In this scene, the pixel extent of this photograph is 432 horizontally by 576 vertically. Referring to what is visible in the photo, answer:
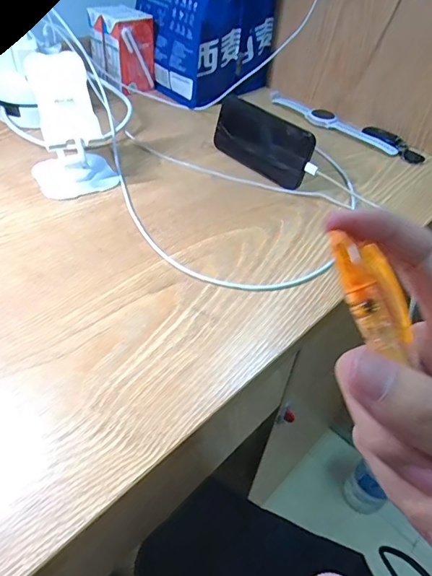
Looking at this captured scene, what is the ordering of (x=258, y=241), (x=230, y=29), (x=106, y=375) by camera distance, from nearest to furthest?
(x=106, y=375) < (x=258, y=241) < (x=230, y=29)

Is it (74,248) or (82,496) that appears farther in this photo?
(74,248)

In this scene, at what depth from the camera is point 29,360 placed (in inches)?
12.87

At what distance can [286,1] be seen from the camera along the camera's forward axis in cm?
68.0

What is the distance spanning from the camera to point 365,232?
0.163 meters

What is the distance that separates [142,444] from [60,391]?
2.88 inches

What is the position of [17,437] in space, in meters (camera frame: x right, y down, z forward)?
(-0.130, 0.098, 0.282)

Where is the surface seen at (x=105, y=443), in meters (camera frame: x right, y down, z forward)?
(-0.073, 0.103, 0.285)

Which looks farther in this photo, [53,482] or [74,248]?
[74,248]

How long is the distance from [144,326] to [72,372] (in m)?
0.067

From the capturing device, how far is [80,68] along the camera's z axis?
1.481ft

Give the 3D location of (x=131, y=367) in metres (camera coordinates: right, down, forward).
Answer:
(-0.064, 0.061, 0.328)

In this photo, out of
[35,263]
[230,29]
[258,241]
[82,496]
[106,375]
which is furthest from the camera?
[230,29]

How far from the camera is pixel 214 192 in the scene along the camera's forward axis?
0.510 metres

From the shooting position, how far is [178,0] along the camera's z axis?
63.4cm

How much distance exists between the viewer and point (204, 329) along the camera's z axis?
1.180 ft

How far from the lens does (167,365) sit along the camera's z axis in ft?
1.089

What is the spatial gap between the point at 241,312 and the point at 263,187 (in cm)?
21.4

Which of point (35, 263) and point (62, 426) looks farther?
point (35, 263)

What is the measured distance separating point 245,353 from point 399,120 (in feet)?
1.638

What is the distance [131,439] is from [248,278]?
0.185 m

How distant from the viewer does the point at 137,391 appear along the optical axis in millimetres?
314

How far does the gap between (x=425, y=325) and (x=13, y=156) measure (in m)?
0.527
